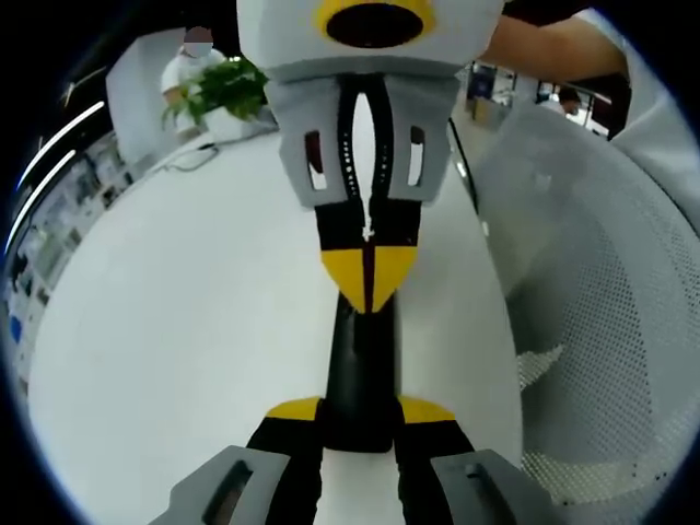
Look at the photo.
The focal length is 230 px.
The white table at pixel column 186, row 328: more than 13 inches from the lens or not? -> No.
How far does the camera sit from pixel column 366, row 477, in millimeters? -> 99 millimeters.
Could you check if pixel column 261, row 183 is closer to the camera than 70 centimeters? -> Yes.
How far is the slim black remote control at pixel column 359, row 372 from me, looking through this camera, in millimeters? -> 126 millimeters.
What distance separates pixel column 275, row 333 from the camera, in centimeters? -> 15.9 centimeters.
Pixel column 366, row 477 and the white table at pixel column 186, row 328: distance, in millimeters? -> 185 millimeters.
